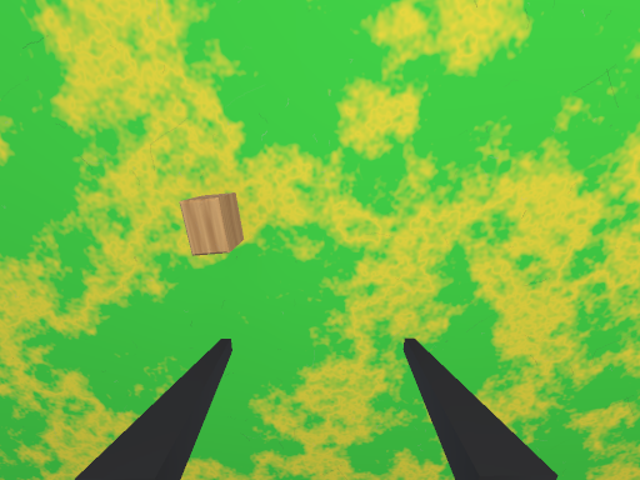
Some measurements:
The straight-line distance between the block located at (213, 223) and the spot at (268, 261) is 4.5cm.
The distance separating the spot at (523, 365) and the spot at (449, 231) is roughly 11.3cm.
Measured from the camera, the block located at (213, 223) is 12.6cm away.
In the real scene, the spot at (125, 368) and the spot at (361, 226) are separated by 19.3cm, point to point.
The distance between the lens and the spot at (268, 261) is 16.0cm.
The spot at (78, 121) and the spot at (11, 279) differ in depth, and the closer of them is the spot at (78, 121).
